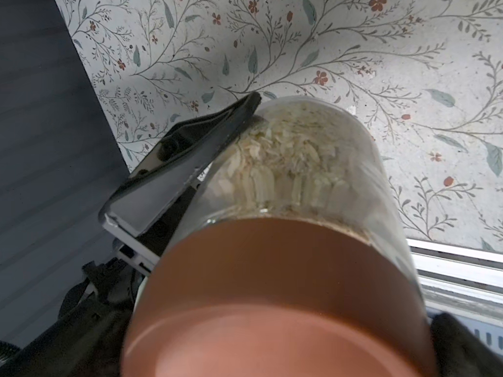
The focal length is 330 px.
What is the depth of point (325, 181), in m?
0.099
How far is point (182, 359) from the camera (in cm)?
7.9
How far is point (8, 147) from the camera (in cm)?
57.8
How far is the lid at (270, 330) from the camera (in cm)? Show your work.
Real size: about 7.0 cm
Edges: (128, 330), (427, 330)
Size in pixels = 427 - 128 = 299 px
Distance = focal length * real size / size in pixels = 330 * 7.0 / 299 = 7.7 cm
